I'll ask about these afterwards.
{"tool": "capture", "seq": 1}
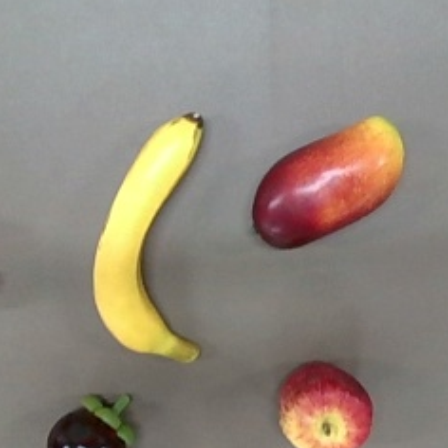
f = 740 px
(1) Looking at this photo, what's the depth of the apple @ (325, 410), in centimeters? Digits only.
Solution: 54.0
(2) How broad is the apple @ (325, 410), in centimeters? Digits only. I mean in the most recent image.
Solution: 7.5
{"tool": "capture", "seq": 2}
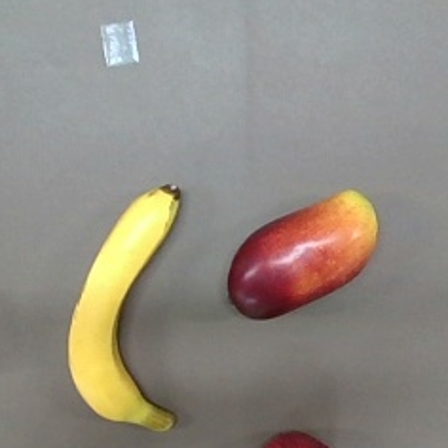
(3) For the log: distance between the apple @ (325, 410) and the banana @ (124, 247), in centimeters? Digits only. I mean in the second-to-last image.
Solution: 19.0
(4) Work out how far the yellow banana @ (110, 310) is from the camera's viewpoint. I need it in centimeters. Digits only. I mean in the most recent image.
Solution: 54.3
